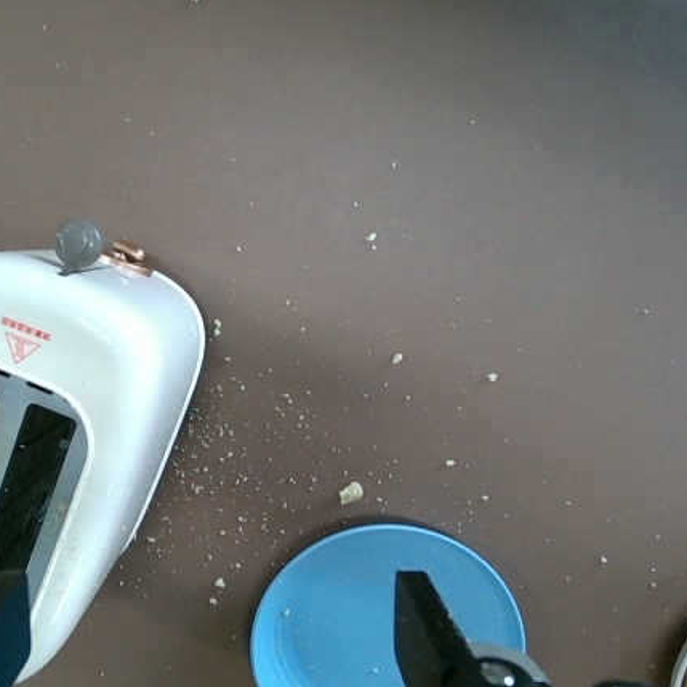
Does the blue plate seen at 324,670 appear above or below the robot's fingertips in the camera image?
below
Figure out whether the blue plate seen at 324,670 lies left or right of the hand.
right
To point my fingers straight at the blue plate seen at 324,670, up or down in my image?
down
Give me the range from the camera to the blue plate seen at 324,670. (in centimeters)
roughly 47.5 centimetres
